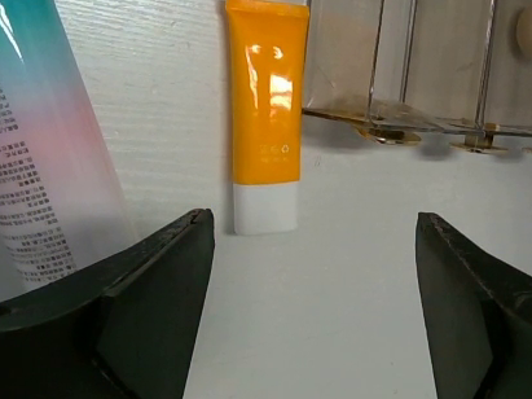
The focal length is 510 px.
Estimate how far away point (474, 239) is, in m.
0.395
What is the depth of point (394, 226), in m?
0.338
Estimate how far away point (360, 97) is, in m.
0.299
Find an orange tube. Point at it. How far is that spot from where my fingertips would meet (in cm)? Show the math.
Where the fingertips would meet: pixel (312, 223), depth ≈ 14.9 cm
Orange tube: pixel (267, 30), depth ≈ 24.7 cm
Forward = object depth − fingertip depth = 24.7 − 14.9 = 9.8 cm
Right of the fingertips ≈ -2.5 cm
Down from the fingertips ≈ -8.2 cm
Straight-line distance = √(forward² + right² + down²) = √(9.8² + (-2.5)² + (-8.2)²) = 13.0 cm
